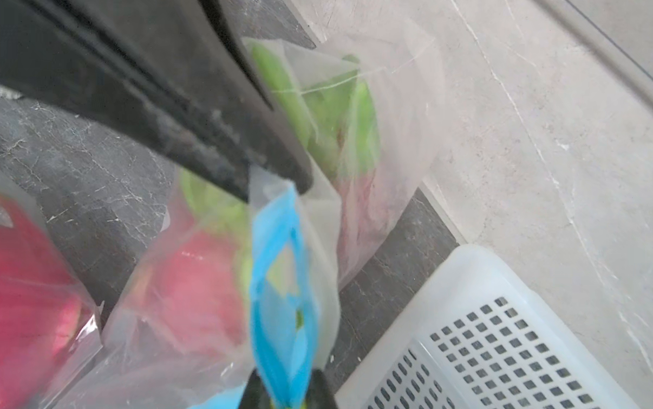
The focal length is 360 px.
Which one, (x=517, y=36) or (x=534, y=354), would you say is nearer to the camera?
(x=534, y=354)

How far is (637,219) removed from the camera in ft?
1.191

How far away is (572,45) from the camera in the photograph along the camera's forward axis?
1.159 ft

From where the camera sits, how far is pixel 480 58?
16.23 inches

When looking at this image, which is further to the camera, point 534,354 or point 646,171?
point 646,171

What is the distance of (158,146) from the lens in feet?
0.201

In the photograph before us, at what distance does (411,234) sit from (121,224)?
29.9 cm

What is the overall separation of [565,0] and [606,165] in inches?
5.86

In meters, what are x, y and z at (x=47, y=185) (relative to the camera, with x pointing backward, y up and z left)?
(-0.271, 0.014, 0.224)

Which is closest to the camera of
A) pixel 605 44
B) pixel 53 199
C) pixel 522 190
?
pixel 53 199

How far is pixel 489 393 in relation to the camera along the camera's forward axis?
325mm

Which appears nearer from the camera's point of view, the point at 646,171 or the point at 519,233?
the point at 646,171

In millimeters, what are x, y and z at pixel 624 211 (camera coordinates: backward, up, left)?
(-367, -4, -275)

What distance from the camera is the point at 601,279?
0.399 meters

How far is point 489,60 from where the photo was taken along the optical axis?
40.6cm

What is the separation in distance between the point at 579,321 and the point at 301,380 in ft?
1.458

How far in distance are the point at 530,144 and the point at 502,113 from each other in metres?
0.042

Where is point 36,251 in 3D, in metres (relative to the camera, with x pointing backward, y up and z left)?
(-0.183, -0.023, 0.156)

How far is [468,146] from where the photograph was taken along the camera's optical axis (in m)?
0.450

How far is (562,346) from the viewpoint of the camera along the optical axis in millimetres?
291

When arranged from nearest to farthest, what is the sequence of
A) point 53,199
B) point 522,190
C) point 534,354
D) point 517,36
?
point 53,199 → point 534,354 → point 517,36 → point 522,190

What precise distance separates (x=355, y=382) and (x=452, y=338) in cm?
15.6

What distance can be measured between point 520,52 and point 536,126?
7.3cm
